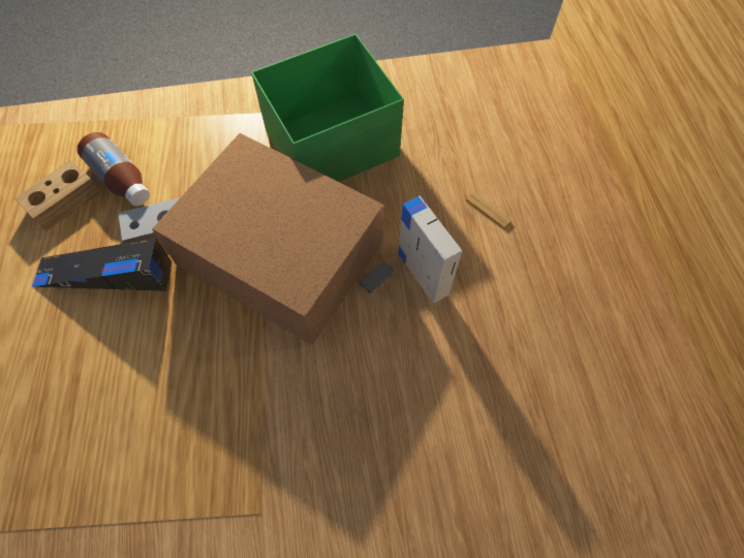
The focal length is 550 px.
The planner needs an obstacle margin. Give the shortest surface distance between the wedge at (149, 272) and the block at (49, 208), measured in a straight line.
43 mm.

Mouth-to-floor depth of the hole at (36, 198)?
15 mm.

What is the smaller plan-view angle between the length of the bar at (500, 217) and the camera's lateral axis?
44 deg.

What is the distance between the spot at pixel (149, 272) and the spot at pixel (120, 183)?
167 mm.

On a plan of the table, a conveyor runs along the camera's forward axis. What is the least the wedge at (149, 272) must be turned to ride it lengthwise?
89 deg.

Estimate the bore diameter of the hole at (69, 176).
25 mm.

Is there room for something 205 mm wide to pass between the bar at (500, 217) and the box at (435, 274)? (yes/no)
No.

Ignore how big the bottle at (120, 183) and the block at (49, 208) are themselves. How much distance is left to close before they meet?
9 mm.

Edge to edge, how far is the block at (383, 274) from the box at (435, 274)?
21 mm.

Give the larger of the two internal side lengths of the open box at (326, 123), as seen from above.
163 mm.

